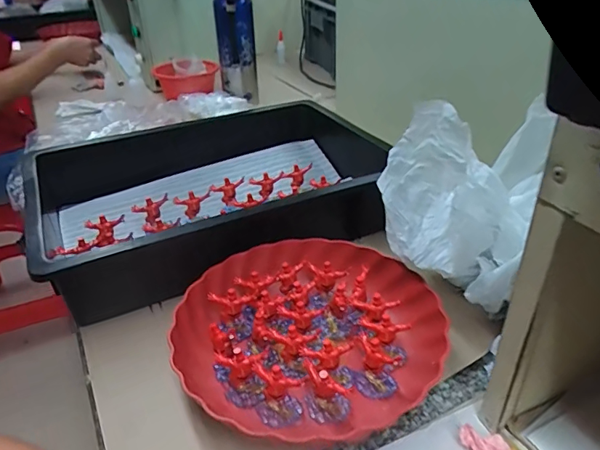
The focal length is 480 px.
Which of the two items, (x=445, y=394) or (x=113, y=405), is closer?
(x=445, y=394)

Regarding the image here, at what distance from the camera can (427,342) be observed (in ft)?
1.42

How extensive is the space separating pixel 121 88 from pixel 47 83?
15.9cm

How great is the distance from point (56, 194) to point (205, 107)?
0.31m

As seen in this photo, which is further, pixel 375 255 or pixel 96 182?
pixel 96 182

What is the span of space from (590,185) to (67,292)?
1.458ft

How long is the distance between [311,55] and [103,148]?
682 millimetres

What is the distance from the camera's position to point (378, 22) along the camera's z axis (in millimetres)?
871

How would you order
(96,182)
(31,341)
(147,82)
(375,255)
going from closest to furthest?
(375,255), (96,182), (147,82), (31,341)

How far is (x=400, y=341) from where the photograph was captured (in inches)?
18.09

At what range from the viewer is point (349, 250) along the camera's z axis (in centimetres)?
51.6

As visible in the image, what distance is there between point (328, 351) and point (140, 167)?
20.43 inches

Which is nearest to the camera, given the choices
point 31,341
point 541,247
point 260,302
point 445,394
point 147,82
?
point 541,247

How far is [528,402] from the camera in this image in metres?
0.37

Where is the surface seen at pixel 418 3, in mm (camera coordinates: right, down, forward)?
(219, -411, 887)

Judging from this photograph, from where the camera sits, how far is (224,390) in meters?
0.43

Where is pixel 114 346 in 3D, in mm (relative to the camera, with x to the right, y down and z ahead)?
(-196, 129, 505)

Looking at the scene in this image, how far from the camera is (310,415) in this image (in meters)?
0.40

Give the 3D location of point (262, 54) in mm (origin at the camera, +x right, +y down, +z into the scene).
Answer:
(-99, -452, 1260)

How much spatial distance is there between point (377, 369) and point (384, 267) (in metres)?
0.13

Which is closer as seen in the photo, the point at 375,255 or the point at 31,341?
the point at 375,255

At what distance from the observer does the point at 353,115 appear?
989 mm

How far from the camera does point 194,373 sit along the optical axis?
420 mm
